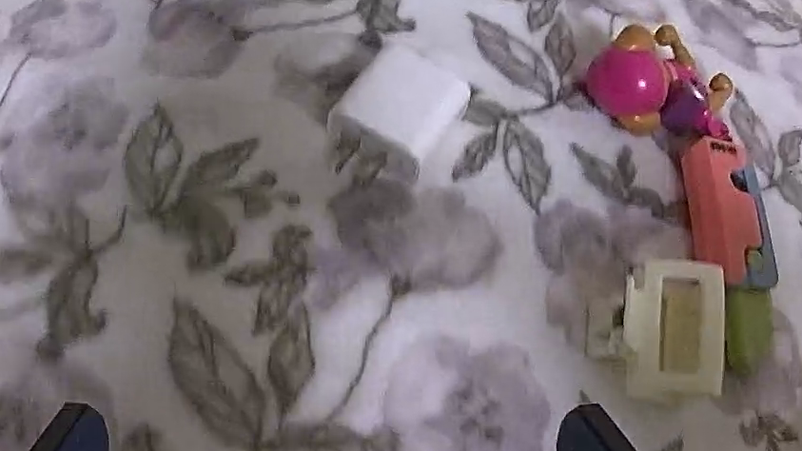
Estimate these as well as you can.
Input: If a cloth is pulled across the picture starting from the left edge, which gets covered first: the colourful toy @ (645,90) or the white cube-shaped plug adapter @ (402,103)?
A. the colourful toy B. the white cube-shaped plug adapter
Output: B
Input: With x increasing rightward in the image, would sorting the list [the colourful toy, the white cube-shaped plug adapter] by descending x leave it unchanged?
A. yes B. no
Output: A
